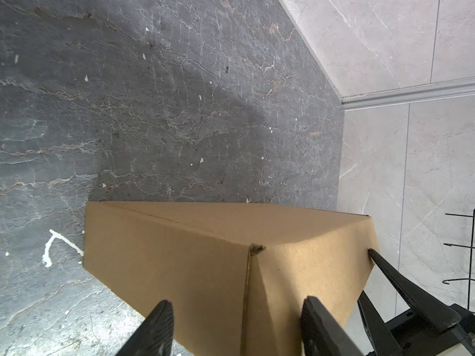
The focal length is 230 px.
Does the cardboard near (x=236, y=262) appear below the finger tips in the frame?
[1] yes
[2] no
[2]

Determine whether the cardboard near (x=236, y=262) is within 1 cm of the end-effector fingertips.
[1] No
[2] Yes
[1]

